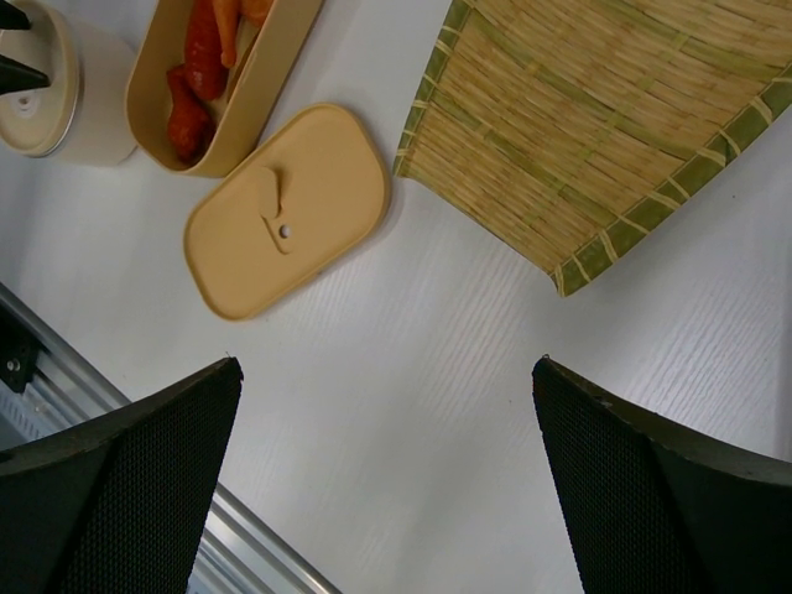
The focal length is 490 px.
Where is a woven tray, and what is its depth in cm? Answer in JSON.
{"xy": [567, 120], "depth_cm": 26.0}
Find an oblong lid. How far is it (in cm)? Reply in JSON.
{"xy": [309, 194], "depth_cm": 34.3}
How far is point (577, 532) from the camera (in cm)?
11.7
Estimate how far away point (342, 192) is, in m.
0.33
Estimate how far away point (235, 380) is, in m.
0.15
